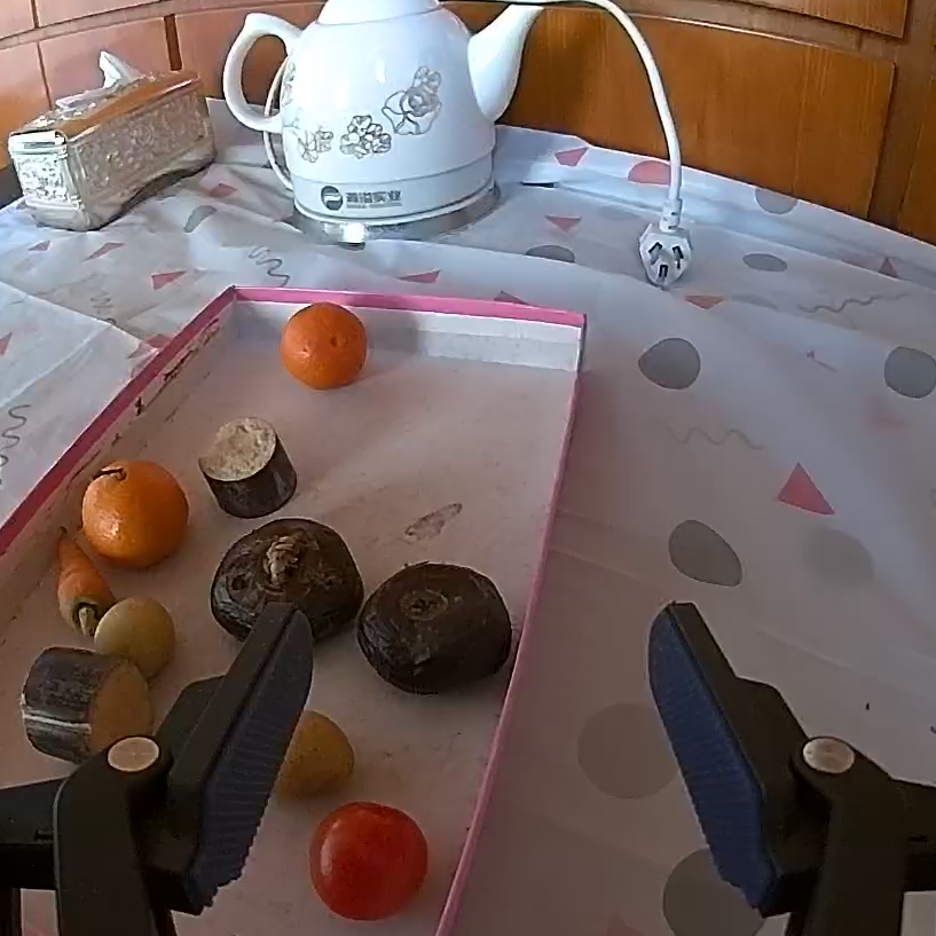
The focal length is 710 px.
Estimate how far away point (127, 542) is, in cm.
22.0
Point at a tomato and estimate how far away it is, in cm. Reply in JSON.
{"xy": [369, 859], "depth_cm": 13.8}
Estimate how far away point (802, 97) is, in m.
0.414
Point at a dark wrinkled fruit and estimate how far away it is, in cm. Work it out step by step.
Pixel: (433, 627)
Edges: (362, 649), (504, 604)
Span in the image = sqrt((504 - 362)**2 + (649 - 604)**2) = 149 px
Real span ~ 4.0 cm
Distance from the camera = focal length * real span / span in the image = 710 * 4.0 / 149 = 19.1 cm
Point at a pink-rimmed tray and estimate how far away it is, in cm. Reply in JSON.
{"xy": [439, 456], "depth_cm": 28.2}
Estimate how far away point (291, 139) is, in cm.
43.1
